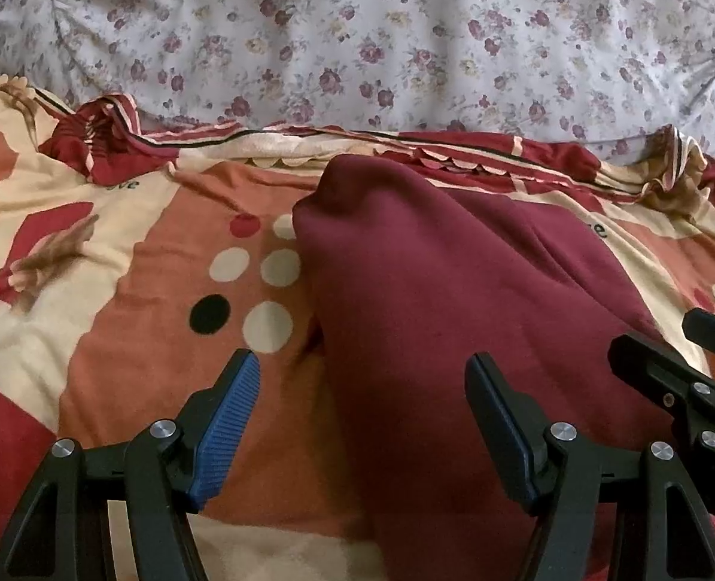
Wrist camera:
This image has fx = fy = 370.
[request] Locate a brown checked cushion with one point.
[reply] I can't see the brown checked cushion here.
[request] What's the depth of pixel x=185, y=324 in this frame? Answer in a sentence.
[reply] The depth of pixel x=185, y=324 is 21.9 cm.
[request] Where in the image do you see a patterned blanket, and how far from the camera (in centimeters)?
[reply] x=114, y=296, 22.9 cm
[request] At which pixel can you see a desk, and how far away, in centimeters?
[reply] I can't see the desk here.
